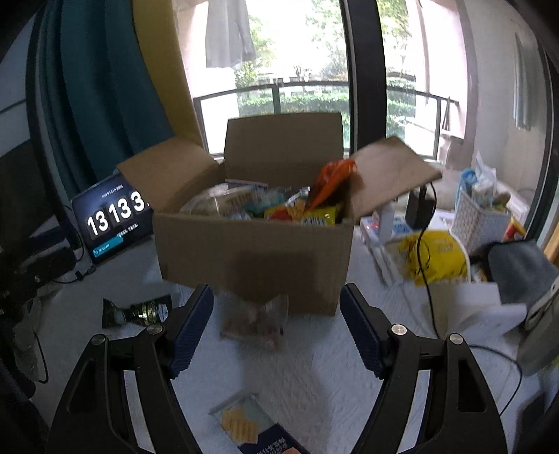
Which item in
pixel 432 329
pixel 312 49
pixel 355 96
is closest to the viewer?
pixel 432 329

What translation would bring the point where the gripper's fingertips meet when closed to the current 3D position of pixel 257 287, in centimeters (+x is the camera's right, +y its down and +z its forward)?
(-2.5, 3.4, 12.6)

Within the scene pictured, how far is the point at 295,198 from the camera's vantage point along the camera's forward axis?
328 millimetres

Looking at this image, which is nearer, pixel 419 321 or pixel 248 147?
pixel 419 321

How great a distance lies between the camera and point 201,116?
1.730 metres

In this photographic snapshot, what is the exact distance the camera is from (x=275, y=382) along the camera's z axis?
0.194 m

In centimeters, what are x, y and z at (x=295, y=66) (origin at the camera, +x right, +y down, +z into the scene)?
(15.0, -134.1, 141.3)

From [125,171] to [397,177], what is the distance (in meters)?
0.385

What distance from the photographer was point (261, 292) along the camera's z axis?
10.06 inches

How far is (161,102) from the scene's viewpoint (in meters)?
0.339

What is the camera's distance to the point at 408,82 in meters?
1.331

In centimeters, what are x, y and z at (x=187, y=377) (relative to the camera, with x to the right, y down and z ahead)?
(-10.7, 17.9, 19.8)

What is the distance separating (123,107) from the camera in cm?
32.4

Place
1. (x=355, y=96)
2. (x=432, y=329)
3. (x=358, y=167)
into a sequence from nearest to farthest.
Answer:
(x=432, y=329), (x=358, y=167), (x=355, y=96)

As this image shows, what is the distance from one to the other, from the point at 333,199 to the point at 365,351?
0.882 feet

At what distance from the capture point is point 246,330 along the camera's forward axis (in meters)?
0.232

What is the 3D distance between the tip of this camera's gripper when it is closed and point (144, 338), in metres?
0.084

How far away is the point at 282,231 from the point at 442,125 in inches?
84.91

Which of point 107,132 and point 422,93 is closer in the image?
point 107,132

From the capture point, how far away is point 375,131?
37.3cm

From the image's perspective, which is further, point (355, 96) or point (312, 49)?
point (312, 49)

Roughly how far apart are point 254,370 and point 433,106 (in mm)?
2249

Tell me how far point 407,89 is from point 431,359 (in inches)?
83.72

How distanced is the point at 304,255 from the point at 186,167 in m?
0.286

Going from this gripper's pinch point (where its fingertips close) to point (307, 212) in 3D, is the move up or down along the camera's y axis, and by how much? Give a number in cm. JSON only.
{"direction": "up", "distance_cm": 5.9}

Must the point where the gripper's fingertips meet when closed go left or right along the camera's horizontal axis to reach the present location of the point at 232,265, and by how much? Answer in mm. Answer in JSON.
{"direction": "left", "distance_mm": 55}

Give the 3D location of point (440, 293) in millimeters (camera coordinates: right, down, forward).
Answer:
(249, 99, 249)
